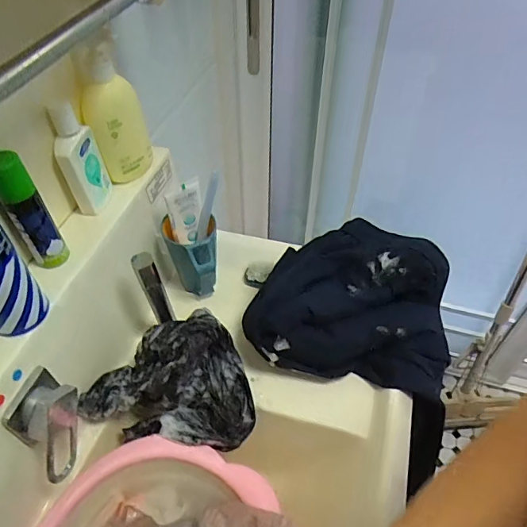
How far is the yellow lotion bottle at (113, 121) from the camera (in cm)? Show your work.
Opposite edges: (89, 53), (145, 173)
Real span ≈ 15.7 cm
Apparent span = √((145 − 89)² + (173 − 53)²) = 132 px
Focal length ≈ 450 px
Distance = focal length × real span / apparent span = 450 × 15.7 / 132 = 53.5 cm
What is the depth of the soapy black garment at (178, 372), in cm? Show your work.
Opposite edges: (77, 402), (254, 402)
Real span ≈ 21.3 cm
Apparent span = 254 − 77 = 177 px
Distance = focal length × real span / apparent span = 450 × 21.3 / 177 = 54.2 cm
